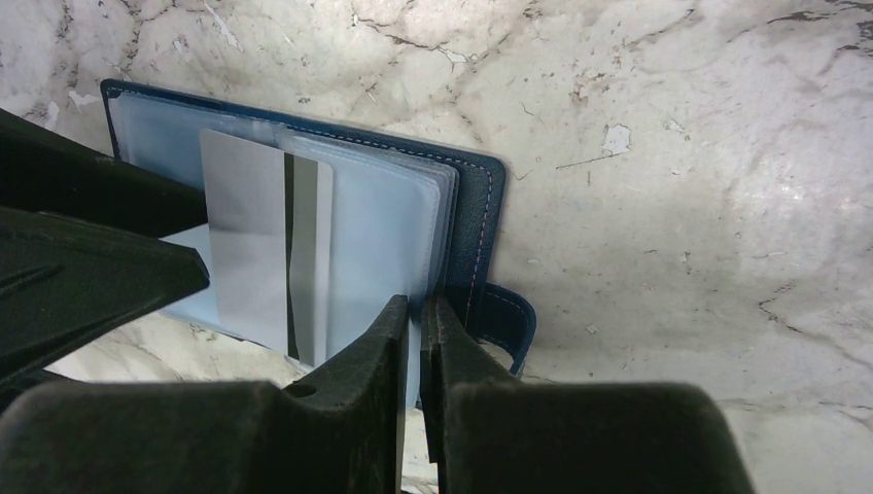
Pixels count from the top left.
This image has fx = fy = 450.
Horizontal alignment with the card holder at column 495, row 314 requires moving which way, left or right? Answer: Right, that's it.
